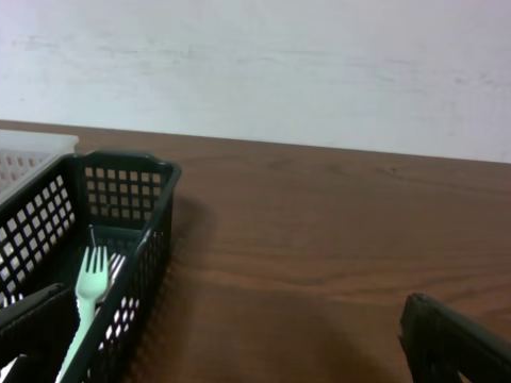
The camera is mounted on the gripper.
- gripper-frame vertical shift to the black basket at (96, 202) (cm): 10 down
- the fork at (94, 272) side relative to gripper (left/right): left
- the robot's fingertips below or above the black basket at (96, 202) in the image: below
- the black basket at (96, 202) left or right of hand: left
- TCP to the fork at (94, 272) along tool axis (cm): 18
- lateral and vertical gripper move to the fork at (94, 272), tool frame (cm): 13 left, 13 down
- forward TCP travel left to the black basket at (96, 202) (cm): 26
